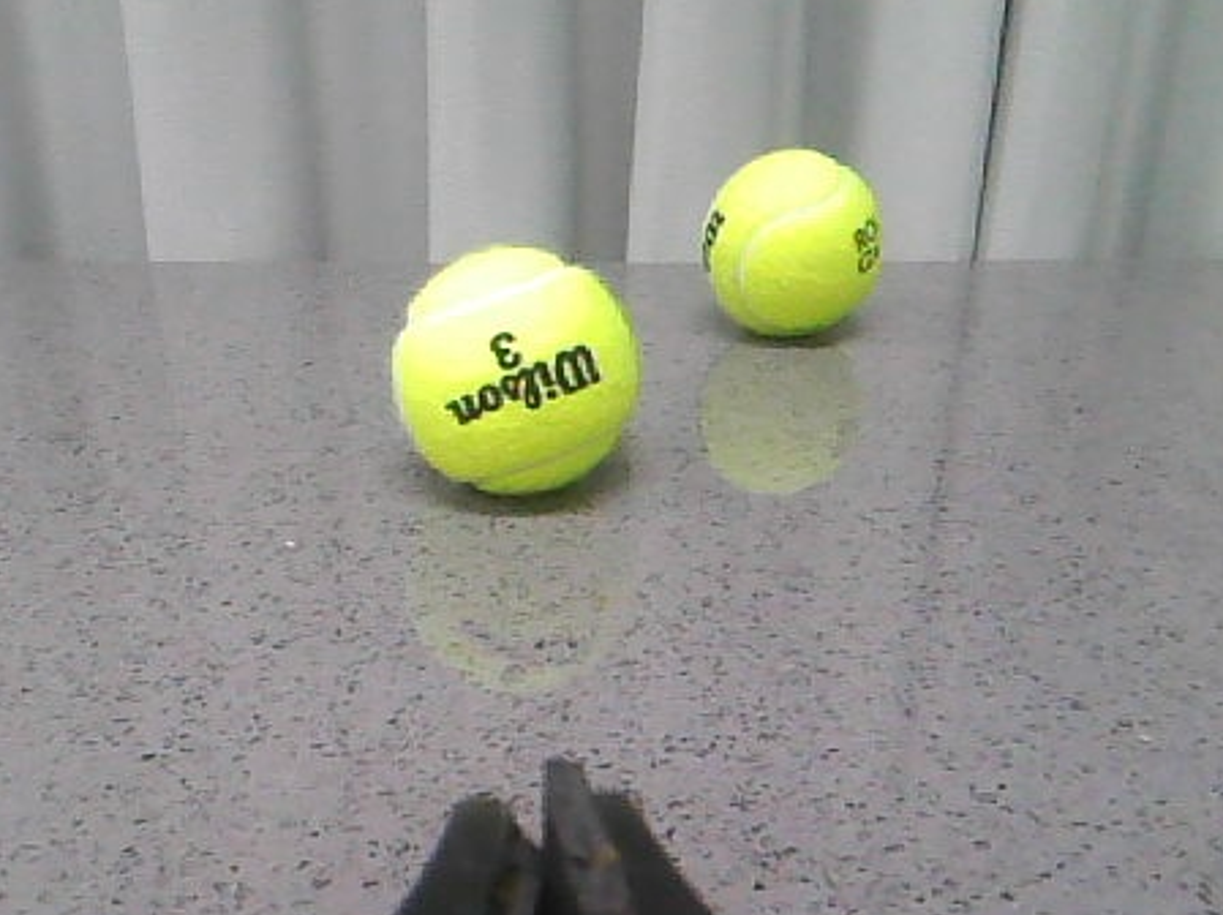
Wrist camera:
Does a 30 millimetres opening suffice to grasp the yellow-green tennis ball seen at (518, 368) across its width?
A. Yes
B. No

B.

